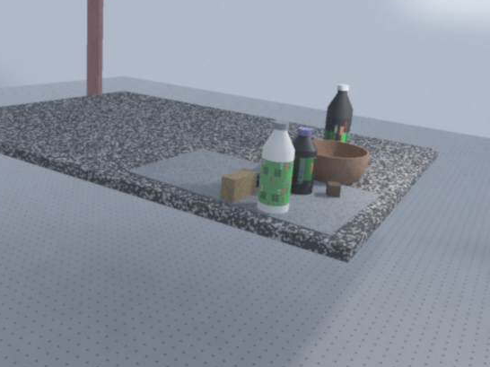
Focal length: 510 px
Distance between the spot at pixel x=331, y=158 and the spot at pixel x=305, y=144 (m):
0.109
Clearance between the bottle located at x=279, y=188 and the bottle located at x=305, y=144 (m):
0.072
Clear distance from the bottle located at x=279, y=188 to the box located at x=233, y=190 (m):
0.040
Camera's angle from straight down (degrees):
71
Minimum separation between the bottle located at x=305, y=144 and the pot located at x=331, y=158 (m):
0.042
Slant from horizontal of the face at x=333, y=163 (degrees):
87
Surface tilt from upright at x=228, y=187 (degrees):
0
